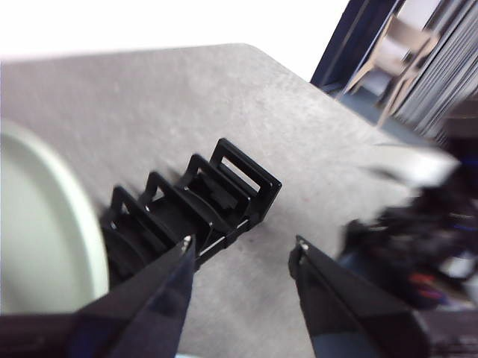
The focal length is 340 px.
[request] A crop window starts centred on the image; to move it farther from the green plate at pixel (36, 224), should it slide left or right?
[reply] right
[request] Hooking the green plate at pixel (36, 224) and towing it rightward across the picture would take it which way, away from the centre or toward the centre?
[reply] toward the centre
